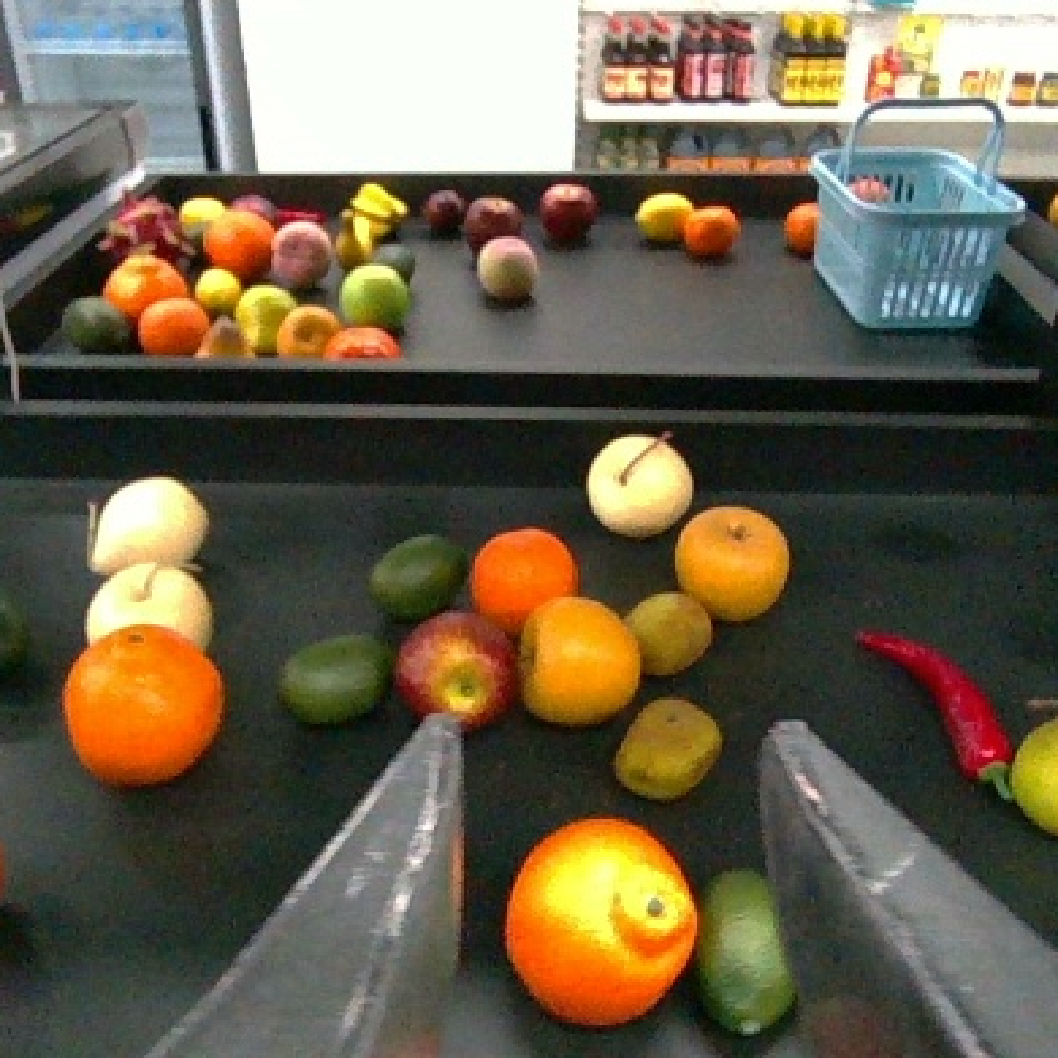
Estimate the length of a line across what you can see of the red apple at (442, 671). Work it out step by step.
Real span ≈ 7.9 cm
Endpoints: (394, 671), (516, 671)
Span in pixels = 516 − 394 = 122 px
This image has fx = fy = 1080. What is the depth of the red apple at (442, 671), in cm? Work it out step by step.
Distance from the camera = focal length × real span ÷ span in pixels = 1080 × 7.9 ÷ 122 = 69.9 cm
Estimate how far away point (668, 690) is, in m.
0.761
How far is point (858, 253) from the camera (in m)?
1.335
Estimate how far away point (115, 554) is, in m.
0.861
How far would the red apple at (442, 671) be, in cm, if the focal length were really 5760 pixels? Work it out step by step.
Distance from the camera = focal length × real span ÷ span in pixels = 5760 × 7.9 ÷ 122 = 373.0 cm
